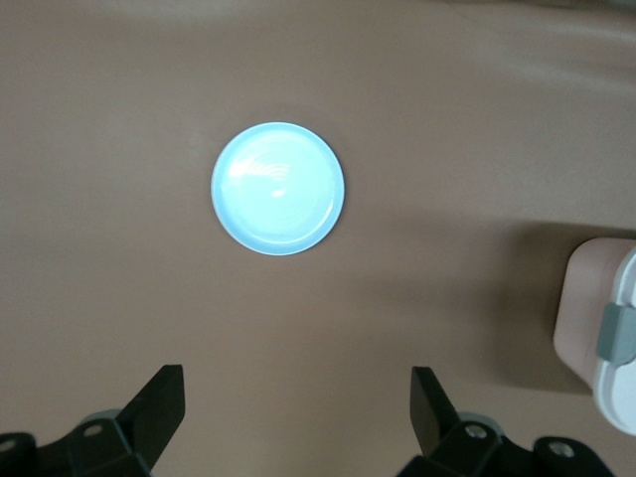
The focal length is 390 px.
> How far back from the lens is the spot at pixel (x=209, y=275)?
22.7 inches
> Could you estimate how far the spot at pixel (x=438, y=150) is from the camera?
21.4 inches
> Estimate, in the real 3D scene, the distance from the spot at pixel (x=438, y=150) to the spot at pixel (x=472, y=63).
5.0 inches
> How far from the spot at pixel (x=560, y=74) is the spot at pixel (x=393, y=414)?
21.7 inches
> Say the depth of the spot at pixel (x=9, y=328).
23.5 inches
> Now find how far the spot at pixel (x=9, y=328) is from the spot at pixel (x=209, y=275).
13.0 inches
